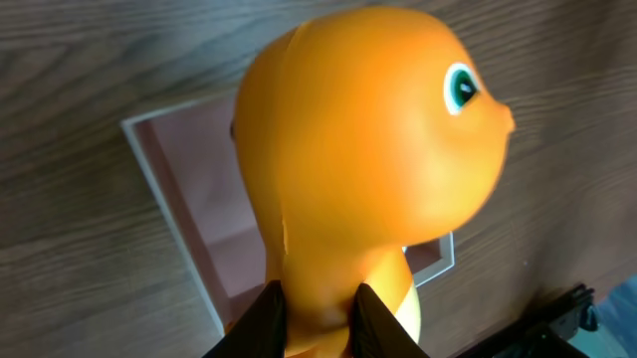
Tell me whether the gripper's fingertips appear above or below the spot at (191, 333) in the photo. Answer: above
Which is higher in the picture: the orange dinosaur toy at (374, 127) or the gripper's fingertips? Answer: the orange dinosaur toy at (374, 127)
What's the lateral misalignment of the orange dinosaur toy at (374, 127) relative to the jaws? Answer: 1.3 centimetres right
